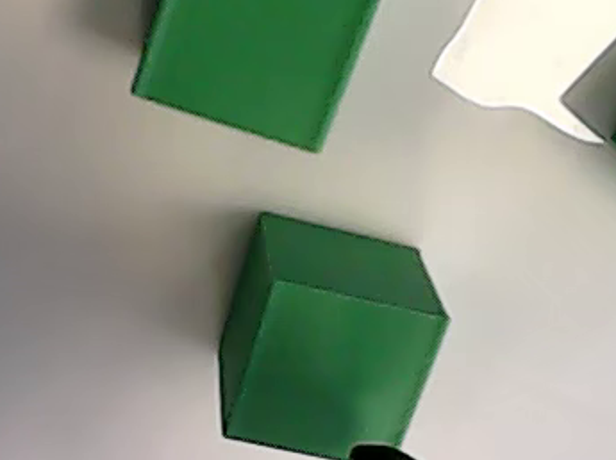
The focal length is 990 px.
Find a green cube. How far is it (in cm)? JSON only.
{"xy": [336, 321], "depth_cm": 11.0}
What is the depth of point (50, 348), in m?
0.13
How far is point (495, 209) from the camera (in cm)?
12.5
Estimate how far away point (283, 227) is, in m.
0.12
